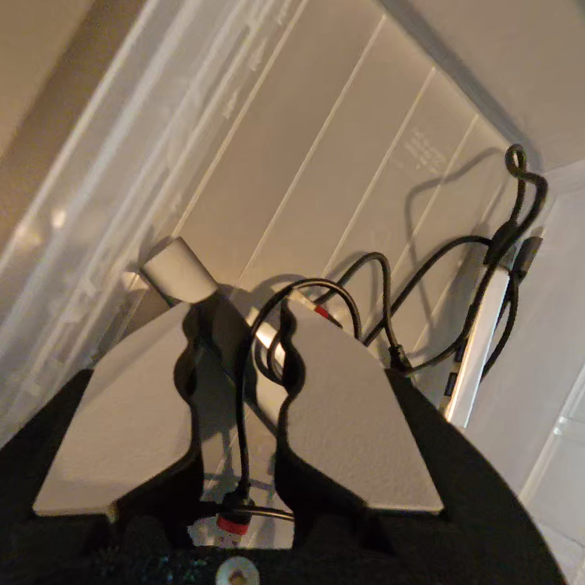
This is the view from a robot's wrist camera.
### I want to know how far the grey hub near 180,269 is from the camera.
14.1 centimetres

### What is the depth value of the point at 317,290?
17.8 centimetres

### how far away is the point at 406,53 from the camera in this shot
19.9 centimetres

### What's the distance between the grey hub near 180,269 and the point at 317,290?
6.7 centimetres

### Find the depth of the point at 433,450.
7.3 centimetres

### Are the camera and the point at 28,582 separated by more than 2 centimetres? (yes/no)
yes

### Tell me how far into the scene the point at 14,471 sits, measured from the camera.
5.6 centimetres

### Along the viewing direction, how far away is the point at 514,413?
18.7 centimetres

